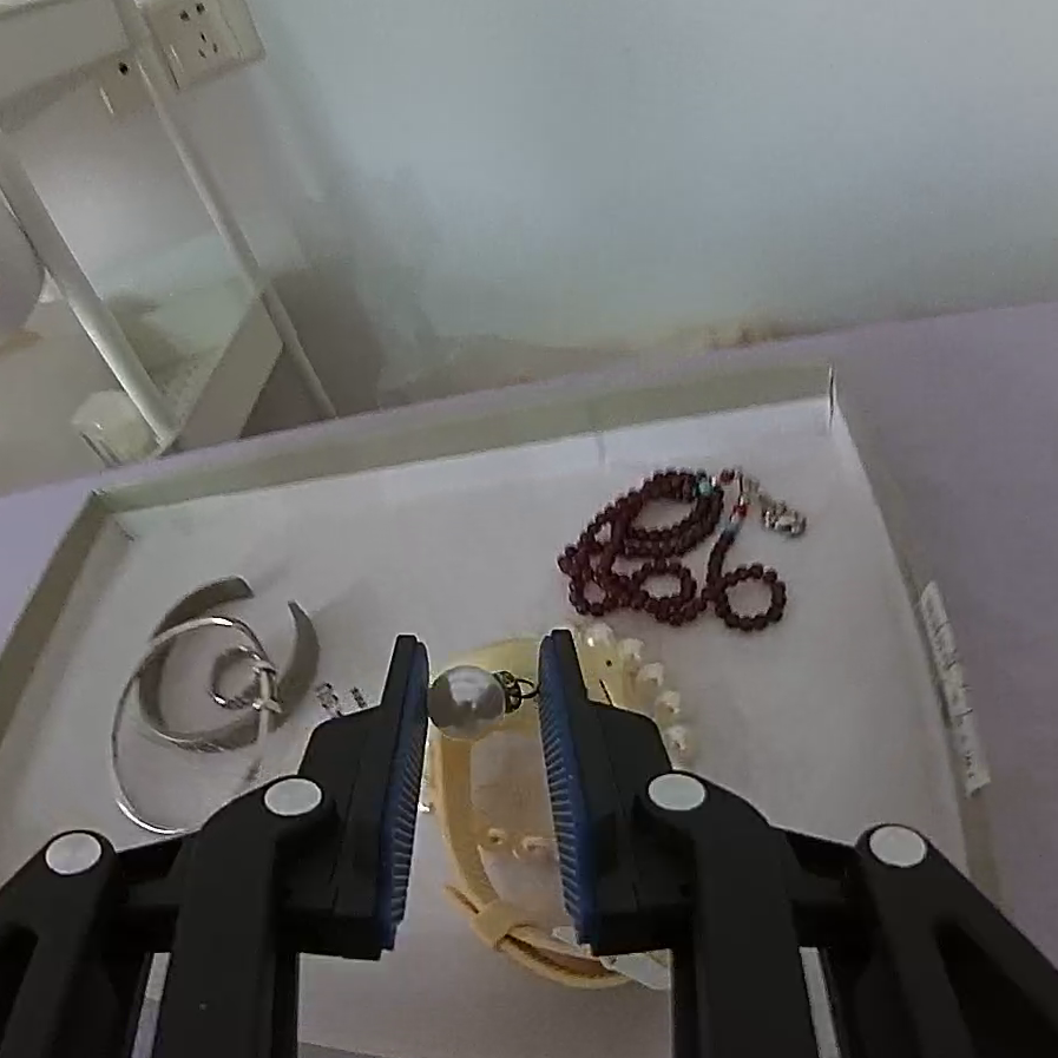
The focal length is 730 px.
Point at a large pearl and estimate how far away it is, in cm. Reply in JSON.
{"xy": [462, 700], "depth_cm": 12.1}
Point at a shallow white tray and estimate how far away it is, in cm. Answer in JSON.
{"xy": [429, 530], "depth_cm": 23.9}
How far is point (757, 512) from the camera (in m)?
0.20
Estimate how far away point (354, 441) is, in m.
0.26
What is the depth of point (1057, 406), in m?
0.19
